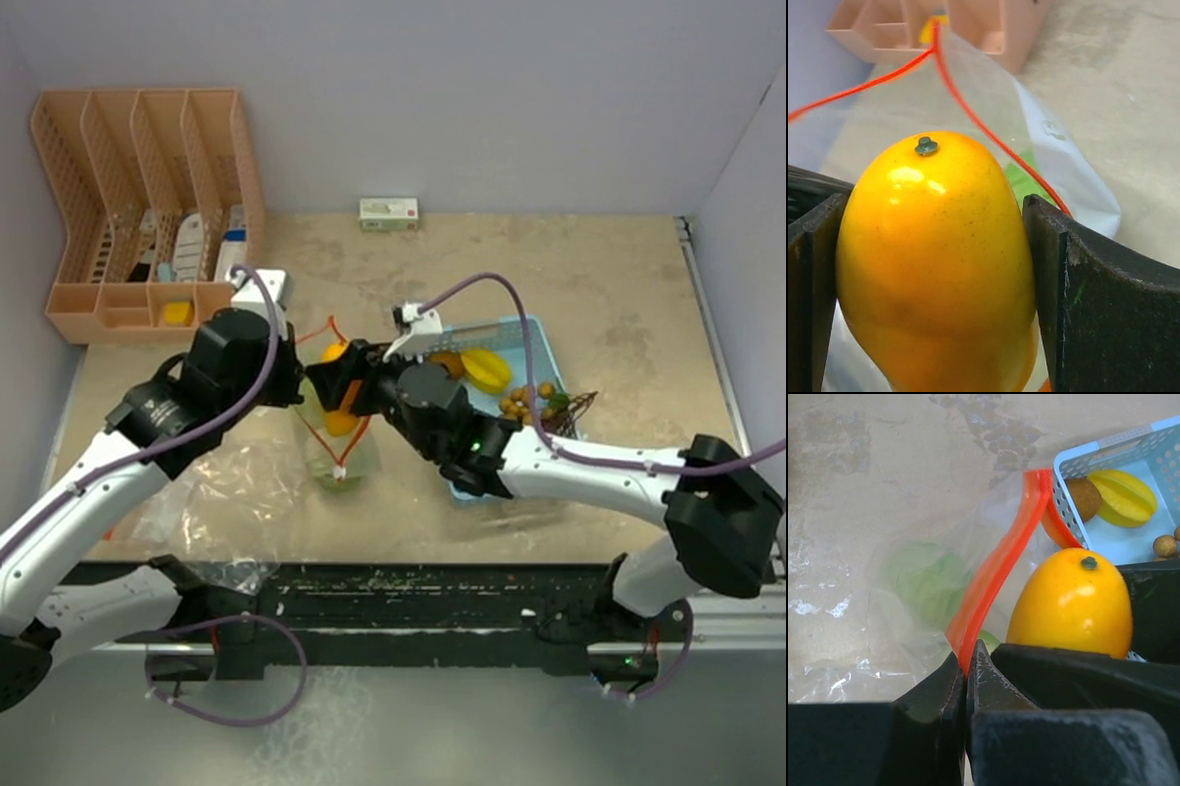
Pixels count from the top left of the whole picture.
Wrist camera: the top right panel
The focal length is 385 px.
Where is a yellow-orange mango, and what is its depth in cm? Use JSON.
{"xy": [931, 265], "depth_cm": 10.0}
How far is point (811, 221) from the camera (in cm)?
11.2
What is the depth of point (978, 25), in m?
0.495
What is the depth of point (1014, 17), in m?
0.419
